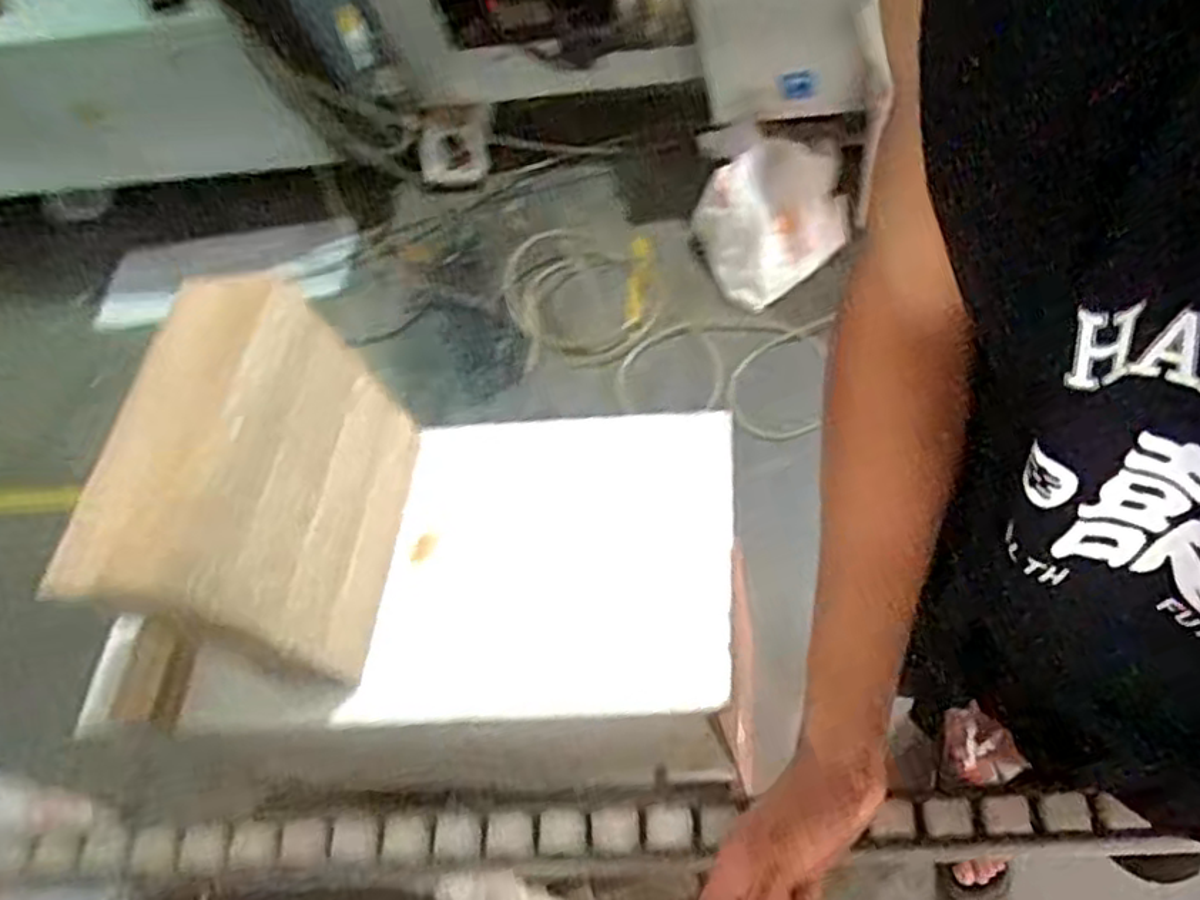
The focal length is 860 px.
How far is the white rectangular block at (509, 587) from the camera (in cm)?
95.3
